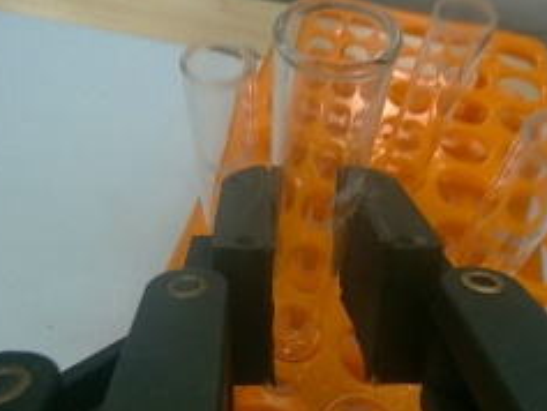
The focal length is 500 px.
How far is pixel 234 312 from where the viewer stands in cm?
8.1

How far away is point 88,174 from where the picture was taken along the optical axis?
230 mm

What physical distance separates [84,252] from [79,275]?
11 mm

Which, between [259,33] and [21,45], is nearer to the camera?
[21,45]

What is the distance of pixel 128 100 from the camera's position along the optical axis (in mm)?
264

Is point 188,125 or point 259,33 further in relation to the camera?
point 259,33

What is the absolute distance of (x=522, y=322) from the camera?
66 mm

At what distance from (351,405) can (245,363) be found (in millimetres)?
54

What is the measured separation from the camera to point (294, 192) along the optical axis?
0.266 feet

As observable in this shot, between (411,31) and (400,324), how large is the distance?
0.19 m

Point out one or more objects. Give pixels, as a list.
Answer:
- clear glass test tube (324,121)

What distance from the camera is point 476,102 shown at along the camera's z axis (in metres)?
0.20

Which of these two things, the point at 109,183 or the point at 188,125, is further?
the point at 188,125

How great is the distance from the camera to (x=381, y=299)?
7.9 centimetres

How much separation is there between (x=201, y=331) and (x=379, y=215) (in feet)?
0.12

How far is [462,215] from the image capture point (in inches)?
6.48

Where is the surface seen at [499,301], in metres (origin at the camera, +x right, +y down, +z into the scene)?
(0.032, 0.013, 0.070)

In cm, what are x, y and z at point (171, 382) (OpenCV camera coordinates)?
(-1.1, 2.0, 5.6)
